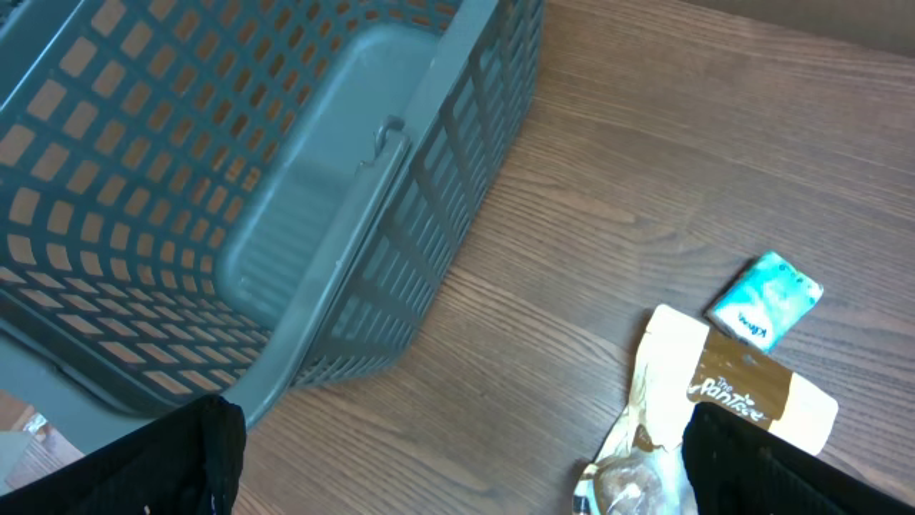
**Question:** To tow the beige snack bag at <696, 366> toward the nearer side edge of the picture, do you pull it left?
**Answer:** no

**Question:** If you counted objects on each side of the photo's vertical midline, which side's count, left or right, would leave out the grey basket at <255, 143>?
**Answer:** right

